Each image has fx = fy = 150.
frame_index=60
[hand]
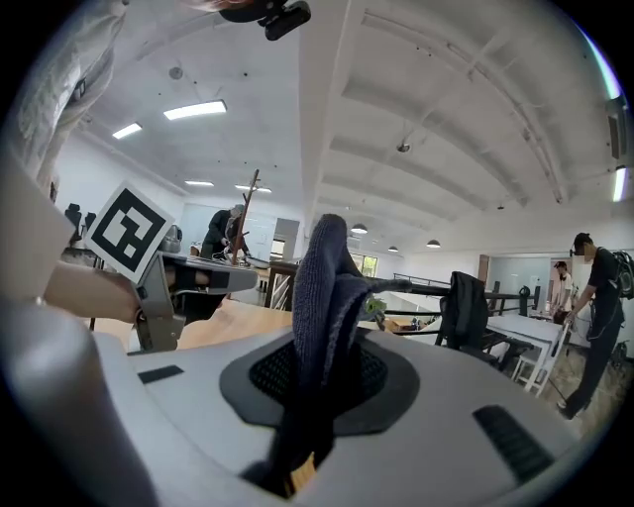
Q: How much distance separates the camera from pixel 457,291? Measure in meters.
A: ~0.88 m
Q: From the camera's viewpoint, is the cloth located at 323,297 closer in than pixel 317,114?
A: Yes
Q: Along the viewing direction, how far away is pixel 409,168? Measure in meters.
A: ~3.07 m
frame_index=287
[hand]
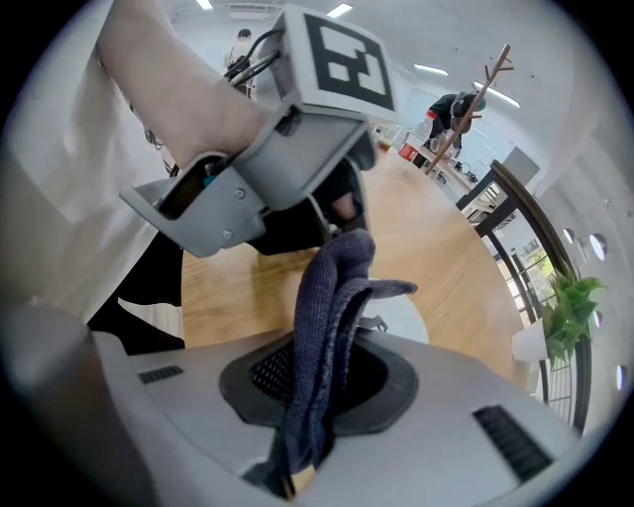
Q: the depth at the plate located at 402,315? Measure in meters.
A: ~0.15 m
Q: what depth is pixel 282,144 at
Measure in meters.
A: ~0.06 m
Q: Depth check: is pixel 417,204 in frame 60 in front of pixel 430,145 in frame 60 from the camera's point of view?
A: No
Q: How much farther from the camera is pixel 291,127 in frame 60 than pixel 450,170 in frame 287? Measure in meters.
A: 1.46 m
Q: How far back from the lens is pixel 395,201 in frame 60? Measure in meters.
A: ~4.38 m
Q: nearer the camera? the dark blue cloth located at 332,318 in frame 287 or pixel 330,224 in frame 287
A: The dark blue cloth located at 332,318 in frame 287
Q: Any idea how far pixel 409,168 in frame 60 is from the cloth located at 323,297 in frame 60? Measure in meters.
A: ~4.24 m
